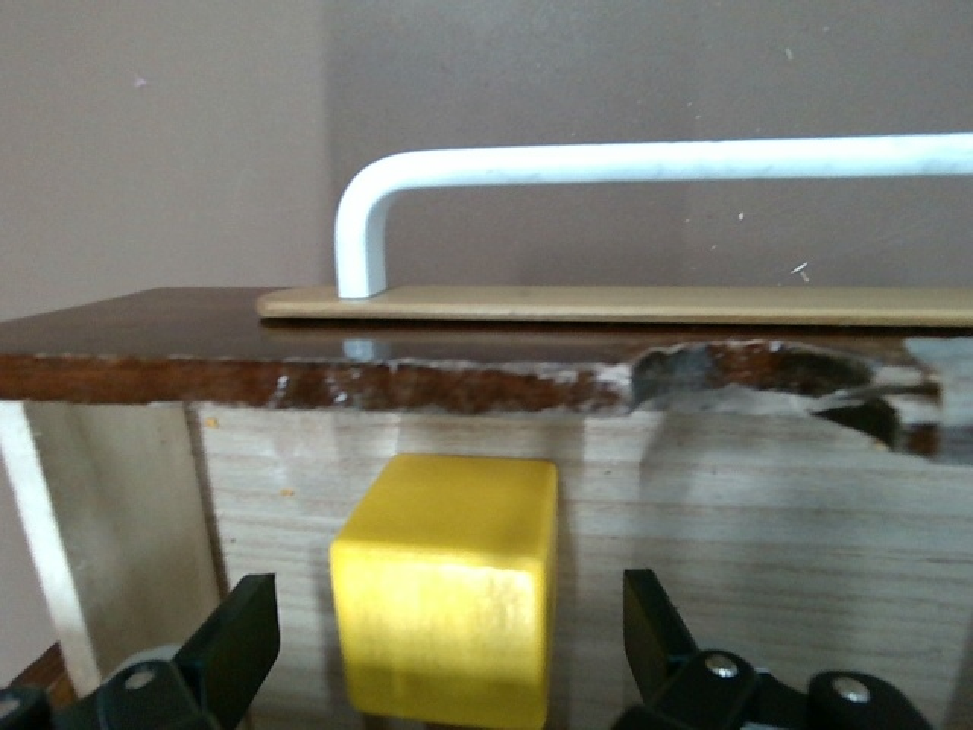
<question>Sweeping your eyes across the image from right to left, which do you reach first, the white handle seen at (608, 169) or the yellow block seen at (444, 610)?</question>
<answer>the white handle</answer>
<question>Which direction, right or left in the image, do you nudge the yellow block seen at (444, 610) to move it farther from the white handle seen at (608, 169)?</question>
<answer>left</answer>
